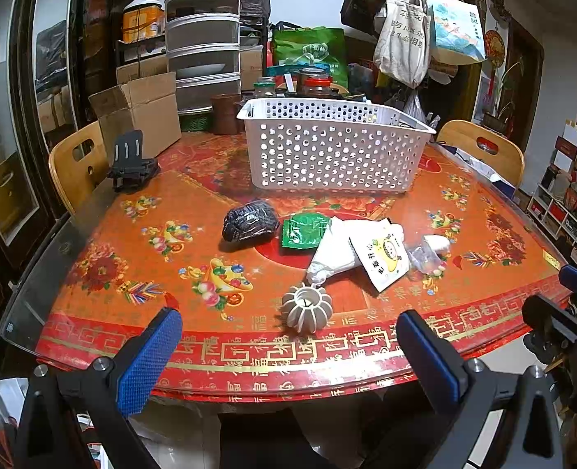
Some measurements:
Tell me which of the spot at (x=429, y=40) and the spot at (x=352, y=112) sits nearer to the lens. spot at (x=352, y=112)
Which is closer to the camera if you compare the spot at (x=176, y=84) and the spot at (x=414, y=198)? spot at (x=414, y=198)
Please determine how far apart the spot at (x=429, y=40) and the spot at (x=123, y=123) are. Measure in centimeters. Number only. 111.8
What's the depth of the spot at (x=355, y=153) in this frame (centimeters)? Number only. 34.3
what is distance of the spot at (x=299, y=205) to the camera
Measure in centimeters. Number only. 37.4
